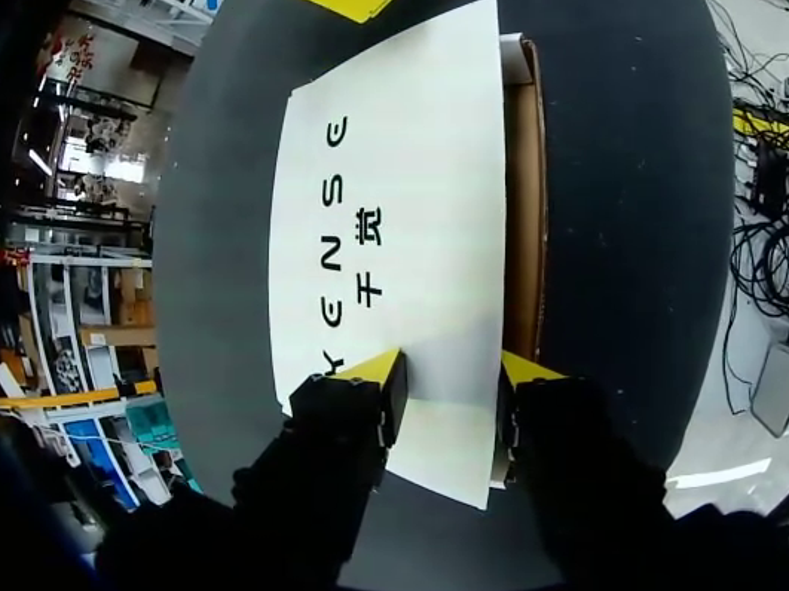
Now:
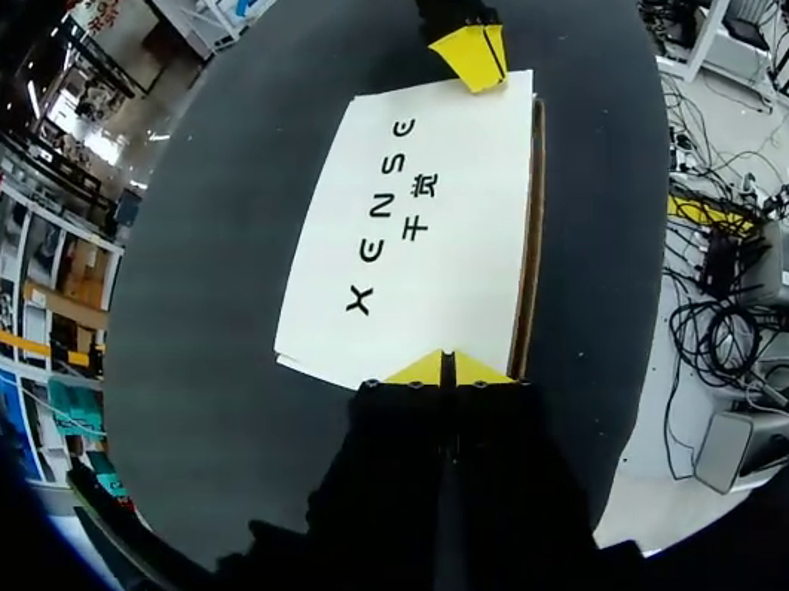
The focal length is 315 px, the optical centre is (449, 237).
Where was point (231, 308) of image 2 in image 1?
[248, 347]
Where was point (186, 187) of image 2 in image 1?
[183, 221]
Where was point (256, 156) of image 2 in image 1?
[231, 177]
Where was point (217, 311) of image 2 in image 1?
[238, 350]
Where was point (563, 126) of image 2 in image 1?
[583, 71]
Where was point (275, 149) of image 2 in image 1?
[246, 166]
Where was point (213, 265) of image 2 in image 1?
[222, 303]
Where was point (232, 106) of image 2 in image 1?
[203, 121]
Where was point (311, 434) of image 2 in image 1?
hidden
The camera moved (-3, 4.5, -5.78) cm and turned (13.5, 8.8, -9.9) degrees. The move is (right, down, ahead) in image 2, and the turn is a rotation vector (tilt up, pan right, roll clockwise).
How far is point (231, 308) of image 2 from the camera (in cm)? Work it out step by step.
Same point in image 1: (248, 347)
Lens distortion: too large to triangulate
Estimated depth ≈ 22.3 cm
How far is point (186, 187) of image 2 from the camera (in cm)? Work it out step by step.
Same point in image 1: (183, 221)
Lens distortion: too large to triangulate
Estimated depth ≈ 29.6 cm
